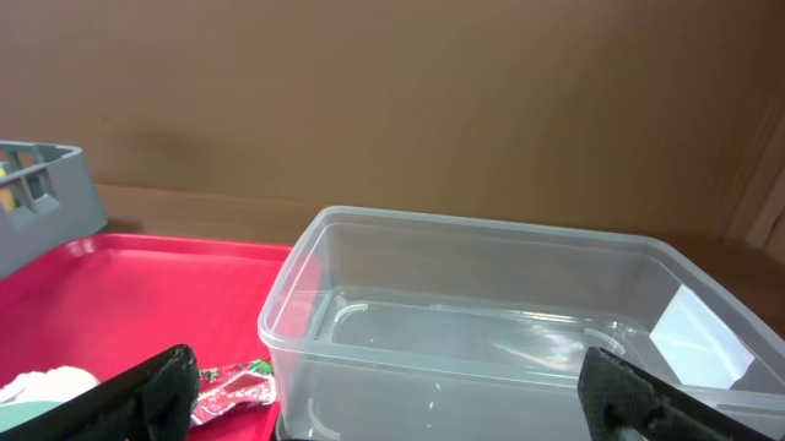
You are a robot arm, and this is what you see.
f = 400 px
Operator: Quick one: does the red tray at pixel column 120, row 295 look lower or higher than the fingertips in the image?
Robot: higher
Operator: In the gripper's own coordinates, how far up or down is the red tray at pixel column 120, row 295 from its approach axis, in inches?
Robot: down by 6.3 inches
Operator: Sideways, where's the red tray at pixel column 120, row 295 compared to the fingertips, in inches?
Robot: left by 10.5 inches
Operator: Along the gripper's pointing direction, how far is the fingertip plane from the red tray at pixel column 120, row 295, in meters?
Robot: 0.249 meters
